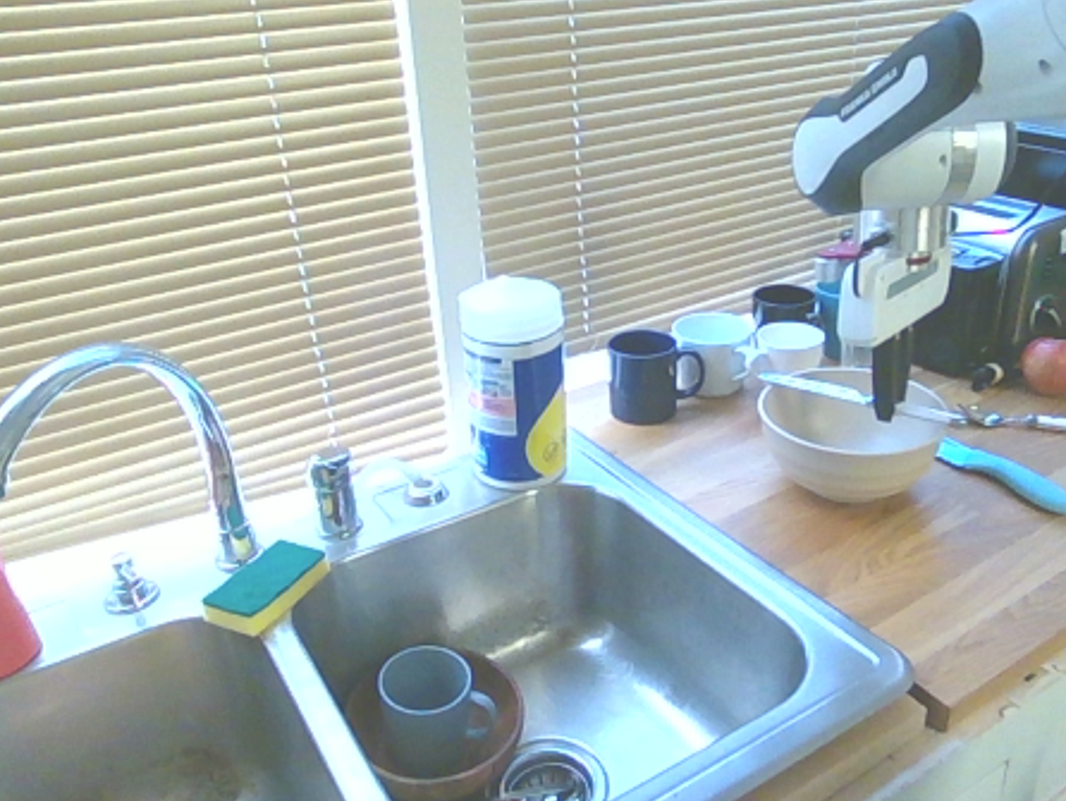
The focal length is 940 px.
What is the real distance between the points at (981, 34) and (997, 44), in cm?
1.4
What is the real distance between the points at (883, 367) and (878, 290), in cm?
11.6
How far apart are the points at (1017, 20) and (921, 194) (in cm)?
21.9
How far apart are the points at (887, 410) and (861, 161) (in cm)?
32.3
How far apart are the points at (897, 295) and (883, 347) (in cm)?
6.2
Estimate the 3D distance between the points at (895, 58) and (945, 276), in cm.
38.1
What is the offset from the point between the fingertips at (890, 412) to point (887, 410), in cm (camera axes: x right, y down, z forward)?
-0.7, -0.3, -1.2
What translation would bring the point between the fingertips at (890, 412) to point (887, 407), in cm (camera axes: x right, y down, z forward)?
-0.7, -0.6, -1.3
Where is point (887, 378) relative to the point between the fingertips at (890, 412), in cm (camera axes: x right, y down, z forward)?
-1.2, -3.5, -2.7
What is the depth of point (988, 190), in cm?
78.0
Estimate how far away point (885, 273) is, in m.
0.856
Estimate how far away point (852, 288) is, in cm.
84.8
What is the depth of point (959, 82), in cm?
60.5
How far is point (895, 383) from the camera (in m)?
0.934
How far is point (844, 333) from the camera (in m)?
0.866
